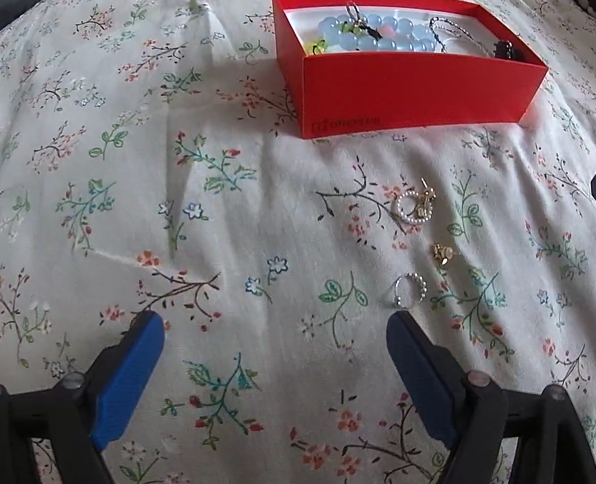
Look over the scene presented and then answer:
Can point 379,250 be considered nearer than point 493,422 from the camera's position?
No

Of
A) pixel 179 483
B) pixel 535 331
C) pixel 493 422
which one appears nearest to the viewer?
pixel 493 422

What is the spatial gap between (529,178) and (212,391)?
216 mm

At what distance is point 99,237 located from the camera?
14.1 centimetres

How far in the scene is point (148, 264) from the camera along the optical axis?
0.447 ft

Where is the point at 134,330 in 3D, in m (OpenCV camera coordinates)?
(-0.054, 0.030, 0.093)

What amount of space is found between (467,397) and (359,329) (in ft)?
0.21

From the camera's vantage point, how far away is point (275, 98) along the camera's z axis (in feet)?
0.60

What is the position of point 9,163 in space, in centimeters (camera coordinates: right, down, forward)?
(-23.4, -6.3, 17.0)

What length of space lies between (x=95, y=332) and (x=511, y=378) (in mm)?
196

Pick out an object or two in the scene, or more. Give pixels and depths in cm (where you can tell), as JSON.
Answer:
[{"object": "plain pearl ring", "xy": [410, 290]}, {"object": "flowered bedspread", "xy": [31, 196], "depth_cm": 15.4}, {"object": "red box", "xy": [415, 89], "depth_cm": 15.1}, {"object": "gold charm", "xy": [415, 207], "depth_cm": 15.4}, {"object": "gold earring", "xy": [442, 253], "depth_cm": 14.5}]

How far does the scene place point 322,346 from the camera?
12.6 centimetres

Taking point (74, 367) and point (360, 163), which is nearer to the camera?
point (74, 367)

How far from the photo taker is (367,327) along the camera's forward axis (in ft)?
0.43

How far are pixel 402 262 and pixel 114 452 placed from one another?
0.517 ft

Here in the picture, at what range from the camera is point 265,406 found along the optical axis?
0.372ft

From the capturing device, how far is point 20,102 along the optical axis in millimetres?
209

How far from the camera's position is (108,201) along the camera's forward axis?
149 mm
